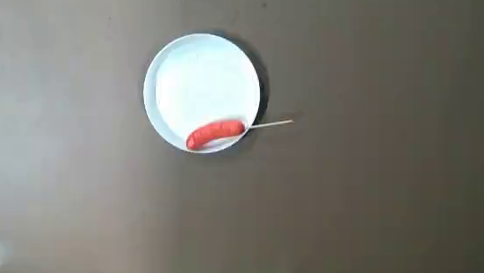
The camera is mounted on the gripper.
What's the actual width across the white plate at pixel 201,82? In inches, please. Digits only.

7.3

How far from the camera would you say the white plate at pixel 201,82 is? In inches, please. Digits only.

21.4

